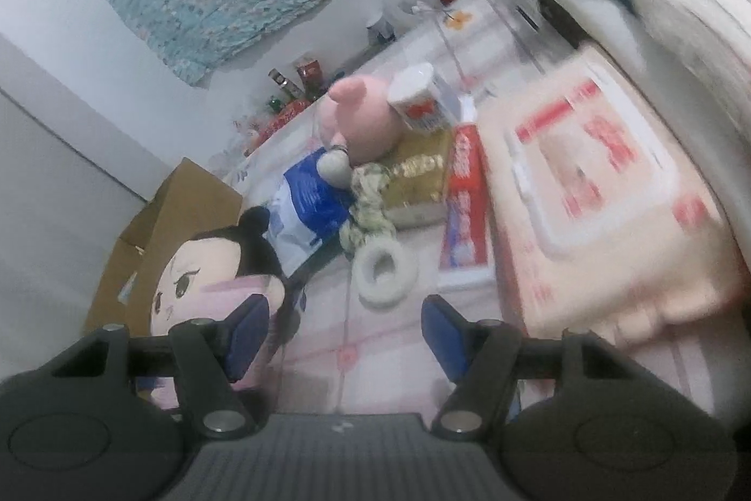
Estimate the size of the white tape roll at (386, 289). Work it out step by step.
Actual size ≈ 5.0 cm
Opposite edges: (359, 295), (405, 249)
Size in the image = √((405 − 359)² + (295 − 249)²) = 65 px
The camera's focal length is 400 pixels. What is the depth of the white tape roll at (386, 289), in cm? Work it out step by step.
Depth = focal length × actual size ÷ size in the image = 400 × 5.0 ÷ 65 = 30.8 cm
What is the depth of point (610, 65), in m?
0.169
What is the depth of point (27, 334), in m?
1.062
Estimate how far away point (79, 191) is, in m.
1.468
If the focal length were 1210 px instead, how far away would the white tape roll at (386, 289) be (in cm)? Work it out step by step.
Depth = focal length × actual size ÷ size in the image = 1210 × 5.0 ÷ 65 = 93.1 cm
